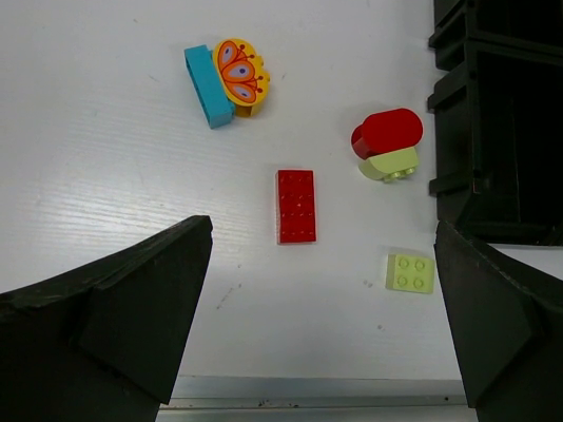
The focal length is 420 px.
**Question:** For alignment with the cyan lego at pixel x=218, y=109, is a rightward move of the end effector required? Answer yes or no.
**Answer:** No

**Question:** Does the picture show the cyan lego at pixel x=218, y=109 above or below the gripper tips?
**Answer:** Above

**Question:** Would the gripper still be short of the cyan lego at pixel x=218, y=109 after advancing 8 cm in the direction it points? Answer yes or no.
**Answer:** Yes

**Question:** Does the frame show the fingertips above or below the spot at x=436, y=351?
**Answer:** Above

